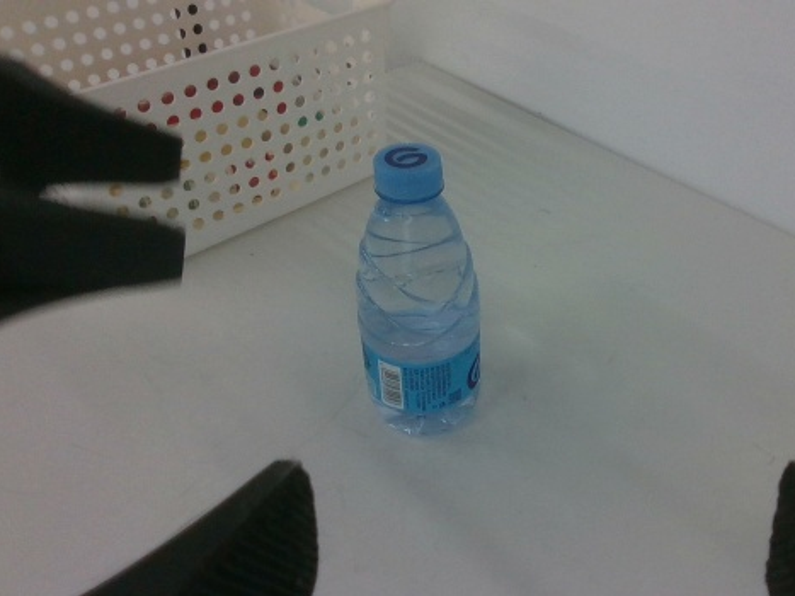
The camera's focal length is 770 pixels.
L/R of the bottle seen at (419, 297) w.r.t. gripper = left
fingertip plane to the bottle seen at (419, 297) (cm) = 25.1
